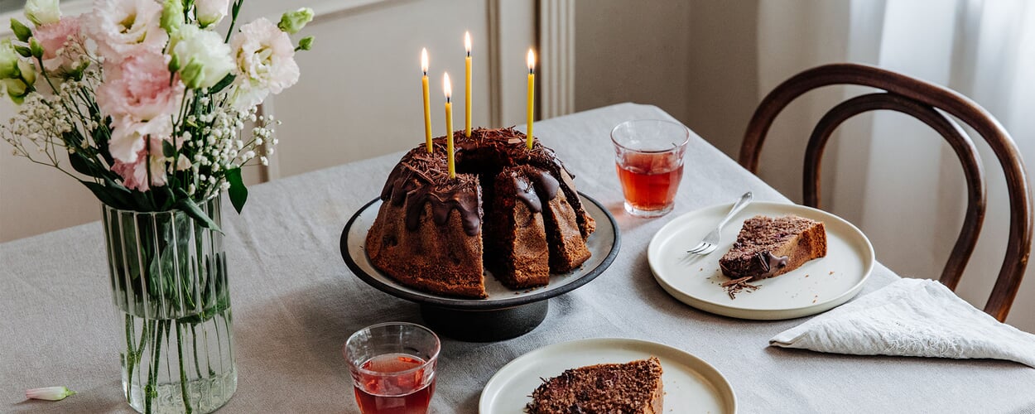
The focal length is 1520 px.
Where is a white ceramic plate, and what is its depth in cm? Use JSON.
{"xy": [773, 291], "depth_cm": 156.1}
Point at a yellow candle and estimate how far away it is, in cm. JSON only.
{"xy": [450, 127], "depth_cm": 145.5}
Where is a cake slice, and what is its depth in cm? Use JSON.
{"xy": [517, 233], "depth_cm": 148.2}
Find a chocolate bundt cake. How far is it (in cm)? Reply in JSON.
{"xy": [479, 215], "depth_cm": 146.1}
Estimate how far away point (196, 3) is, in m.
1.25
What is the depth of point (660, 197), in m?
1.72
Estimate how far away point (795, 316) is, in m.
1.52
